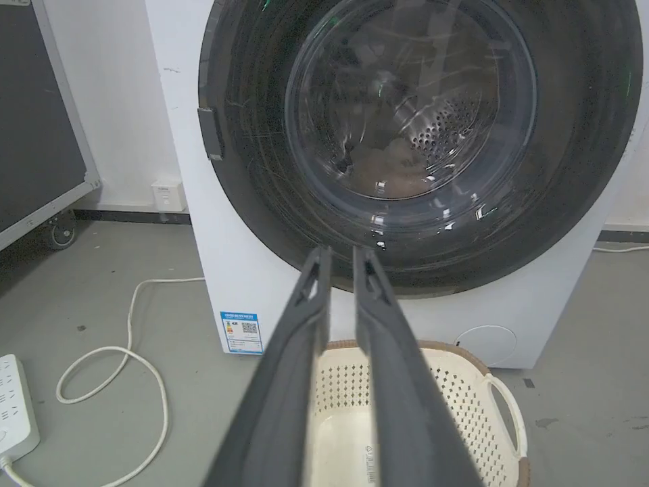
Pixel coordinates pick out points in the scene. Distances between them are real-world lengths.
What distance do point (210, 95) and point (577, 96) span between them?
0.41 meters

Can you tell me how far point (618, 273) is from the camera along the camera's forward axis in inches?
35.26

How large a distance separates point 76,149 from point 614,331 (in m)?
1.56

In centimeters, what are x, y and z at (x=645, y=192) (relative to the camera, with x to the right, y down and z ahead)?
(100.9, -16.0, 93.7)

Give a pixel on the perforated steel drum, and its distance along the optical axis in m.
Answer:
(444,128), 0.436 m

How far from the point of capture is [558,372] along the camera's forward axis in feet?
2.12

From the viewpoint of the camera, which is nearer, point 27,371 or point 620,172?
point 620,172

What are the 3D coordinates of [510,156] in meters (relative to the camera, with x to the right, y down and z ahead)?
(0.247, -0.116, 0.419)

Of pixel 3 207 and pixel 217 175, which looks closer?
pixel 217 175

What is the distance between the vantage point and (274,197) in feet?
1.49

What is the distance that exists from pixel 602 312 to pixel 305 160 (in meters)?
0.84

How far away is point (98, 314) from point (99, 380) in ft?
0.71

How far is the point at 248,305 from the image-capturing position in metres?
0.60

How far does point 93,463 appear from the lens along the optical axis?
54.2 cm

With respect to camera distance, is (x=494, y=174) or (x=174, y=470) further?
(x=174, y=470)

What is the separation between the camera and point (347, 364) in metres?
0.55

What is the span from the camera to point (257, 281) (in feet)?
1.86

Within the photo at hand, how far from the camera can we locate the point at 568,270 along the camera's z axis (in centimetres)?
48.8
